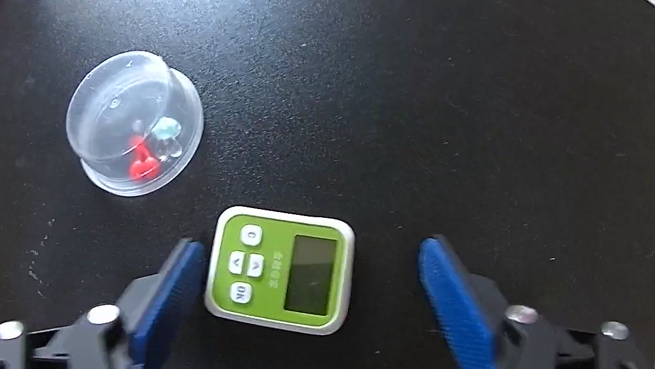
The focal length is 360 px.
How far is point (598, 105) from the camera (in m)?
0.141
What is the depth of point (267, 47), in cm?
15.7
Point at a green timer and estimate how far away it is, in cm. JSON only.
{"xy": [279, 269], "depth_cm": 11.1}
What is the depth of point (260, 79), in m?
0.150
